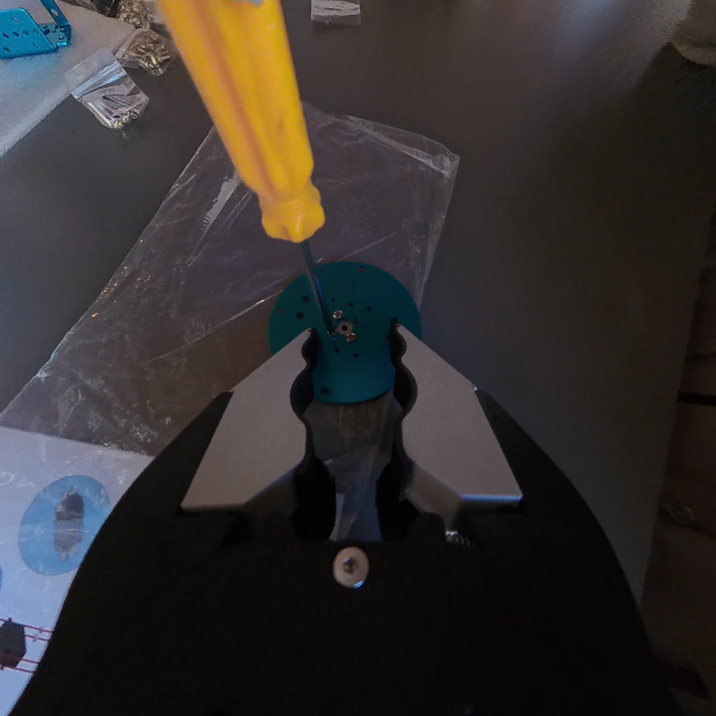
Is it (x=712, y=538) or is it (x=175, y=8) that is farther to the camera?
(x=712, y=538)

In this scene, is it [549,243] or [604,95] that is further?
[604,95]

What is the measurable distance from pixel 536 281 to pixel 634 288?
54mm

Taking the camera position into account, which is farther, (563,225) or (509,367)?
(563,225)

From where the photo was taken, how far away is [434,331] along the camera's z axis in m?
0.163

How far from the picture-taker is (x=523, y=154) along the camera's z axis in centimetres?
20.1

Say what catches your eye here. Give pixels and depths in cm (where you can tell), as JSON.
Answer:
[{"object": "yellow-handled screwdriver", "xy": [248, 112], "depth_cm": 5.2}, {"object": "blue metal bracket", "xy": [29, 33], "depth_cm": 22.0}, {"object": "clear plastic bag", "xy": [217, 302]}, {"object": "dark grey counter", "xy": [542, 232], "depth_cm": 18.2}, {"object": "teal perforated disc", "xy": [343, 348], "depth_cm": 15.4}]

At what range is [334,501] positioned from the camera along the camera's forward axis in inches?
5.43

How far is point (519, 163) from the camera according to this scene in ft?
0.652

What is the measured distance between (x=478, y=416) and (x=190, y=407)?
0.137 metres

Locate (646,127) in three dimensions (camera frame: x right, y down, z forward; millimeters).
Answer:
(198, -158, 206)

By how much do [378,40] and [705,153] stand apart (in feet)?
0.808

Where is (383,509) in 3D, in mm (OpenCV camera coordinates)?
(12, 69, 137)

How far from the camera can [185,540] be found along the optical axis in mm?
56

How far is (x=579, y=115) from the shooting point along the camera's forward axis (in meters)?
0.211

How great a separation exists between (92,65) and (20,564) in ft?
1.079

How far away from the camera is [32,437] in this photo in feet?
0.485

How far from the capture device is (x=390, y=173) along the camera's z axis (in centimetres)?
19.7
